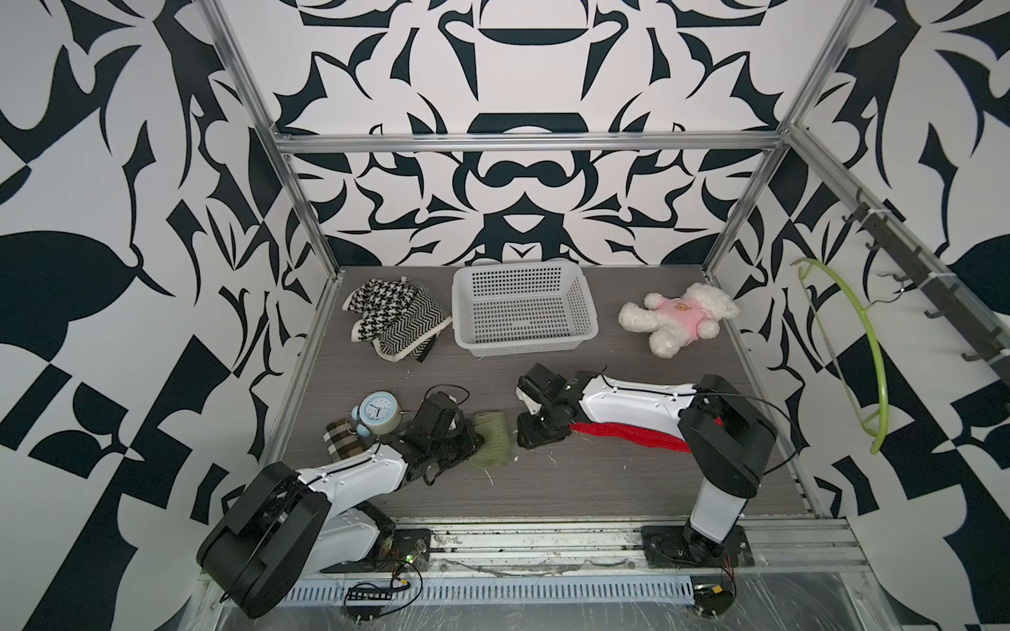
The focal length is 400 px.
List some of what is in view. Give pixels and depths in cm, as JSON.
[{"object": "green clothes hanger", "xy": [866, 423], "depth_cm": 68.6}, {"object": "black white houndstooth scarf", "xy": [399, 317], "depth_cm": 96.7}, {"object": "white teddy bear pink shirt", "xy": [672, 323], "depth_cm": 100.6}, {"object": "white plastic basket", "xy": [500, 307], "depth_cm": 112.0}, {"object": "white slotted cable duct", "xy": [331, 592], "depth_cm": 71.4}]
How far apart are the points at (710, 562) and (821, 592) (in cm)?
24.7
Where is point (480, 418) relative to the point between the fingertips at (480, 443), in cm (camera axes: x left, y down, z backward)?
0.0, -6.1, 1.9
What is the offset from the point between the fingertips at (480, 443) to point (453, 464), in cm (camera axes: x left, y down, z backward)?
4.9, 1.2, 8.7
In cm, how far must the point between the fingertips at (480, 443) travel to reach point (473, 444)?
11.1
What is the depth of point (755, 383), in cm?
103.7
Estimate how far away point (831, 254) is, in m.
0.82
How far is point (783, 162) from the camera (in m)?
0.96
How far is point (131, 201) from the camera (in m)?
0.60
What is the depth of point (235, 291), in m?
0.83
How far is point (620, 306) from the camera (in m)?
1.02
